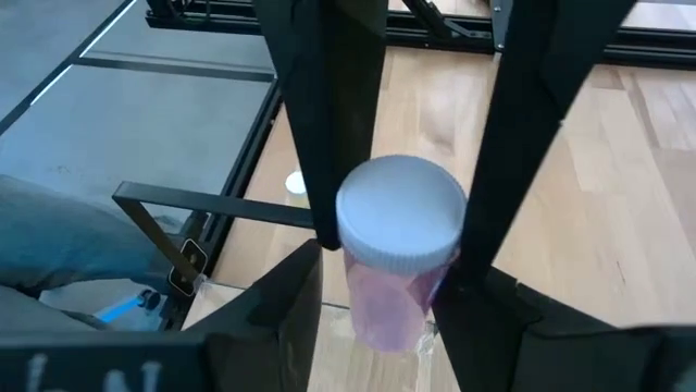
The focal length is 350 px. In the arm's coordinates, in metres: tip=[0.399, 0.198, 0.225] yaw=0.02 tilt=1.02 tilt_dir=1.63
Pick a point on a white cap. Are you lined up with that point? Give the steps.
White cap: at (397, 235)
Where the gripper would land if lowered straight down: (379, 254)
Offset right in the picture ≈ 0.002 m
Offset up in the picture ≈ -0.017 m (measured in the arm's xy plane; from this camera angle, the point appears above the landing spot)
Picture right, in the arm's axes = (cos(yaw), sin(yaw)) = (cos(0.02), sin(0.02)) = (1.000, 0.020)
Picture up, in the arm's axes = (-sin(yaw), cos(yaw)) = (-0.020, 1.000)
Move = offset right × picture right + offset up × picture up = 0.002 × (1.000, 0.020) + (-0.017) × (-0.020, 1.000) = (0.002, -0.017) m
New position = tip + move = (0.399, 0.198) + (0.002, -0.017) = (0.401, 0.181) m
Distance to move = √(0.002² + (-0.017)²) = 0.017 m
Lined up (within 0.02 m)? 0.017 < 0.02, so yes
